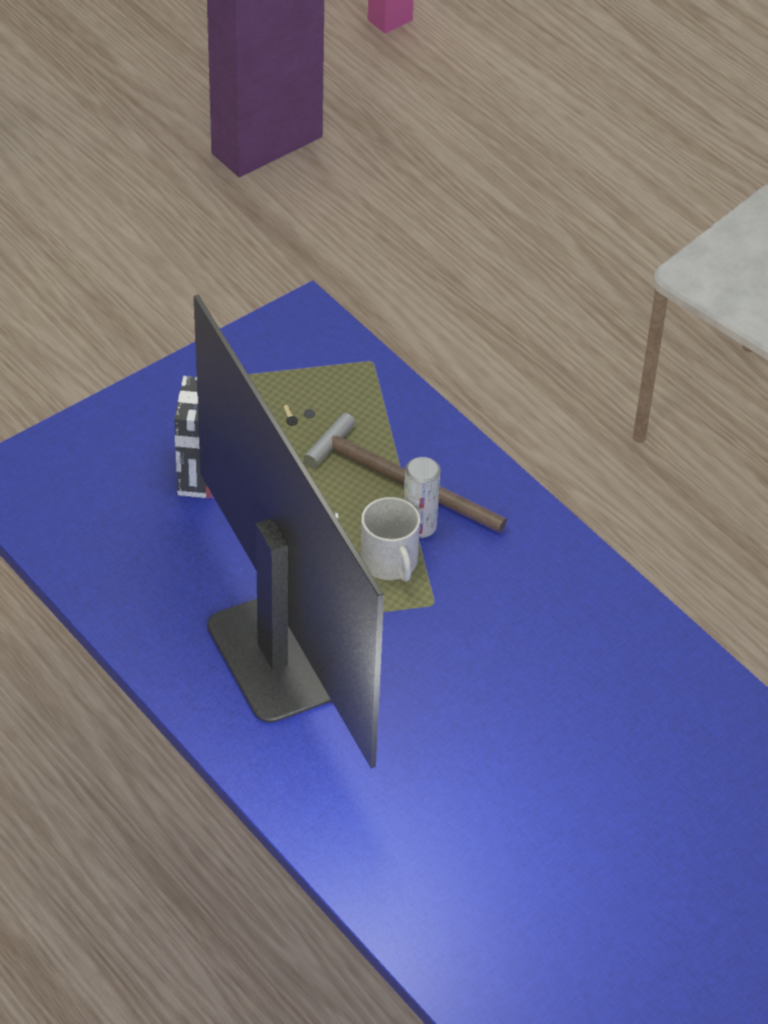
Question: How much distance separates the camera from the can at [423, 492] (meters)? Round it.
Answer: 3.7 m

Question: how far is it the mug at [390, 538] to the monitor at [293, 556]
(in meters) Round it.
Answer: 0.4 m

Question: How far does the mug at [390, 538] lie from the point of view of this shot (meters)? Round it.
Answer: 3.8 m

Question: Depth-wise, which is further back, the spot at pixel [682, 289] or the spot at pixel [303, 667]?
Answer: the spot at pixel [682, 289]

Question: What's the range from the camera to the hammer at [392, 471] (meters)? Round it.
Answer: 3.9 m

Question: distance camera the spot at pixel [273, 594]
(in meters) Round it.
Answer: 3.5 m

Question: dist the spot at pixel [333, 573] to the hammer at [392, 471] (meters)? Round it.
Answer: 0.6 m

